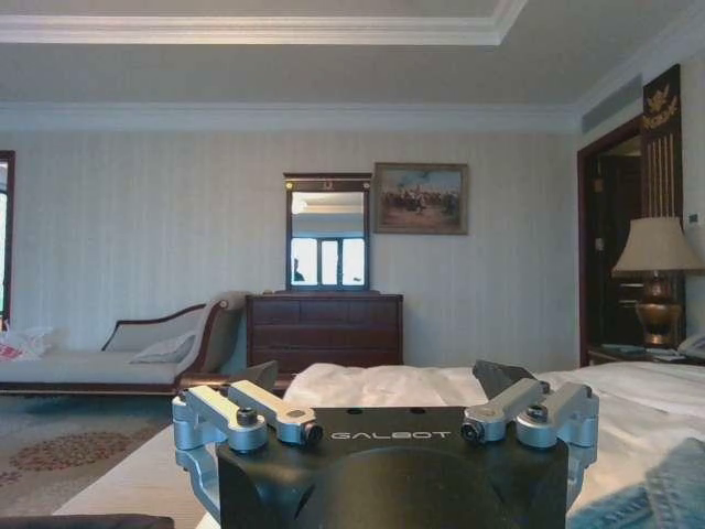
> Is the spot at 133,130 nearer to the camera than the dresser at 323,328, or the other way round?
dresser at 323,328
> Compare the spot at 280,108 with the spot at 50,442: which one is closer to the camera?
spot at 50,442
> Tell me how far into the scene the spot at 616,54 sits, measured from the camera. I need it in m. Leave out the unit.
2.93
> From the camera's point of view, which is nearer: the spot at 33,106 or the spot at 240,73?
spot at 240,73
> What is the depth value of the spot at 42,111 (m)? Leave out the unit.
3.74
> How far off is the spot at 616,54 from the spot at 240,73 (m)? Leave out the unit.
2.63
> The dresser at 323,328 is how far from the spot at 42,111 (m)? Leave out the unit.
3.11
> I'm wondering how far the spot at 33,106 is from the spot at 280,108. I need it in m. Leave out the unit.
2.14
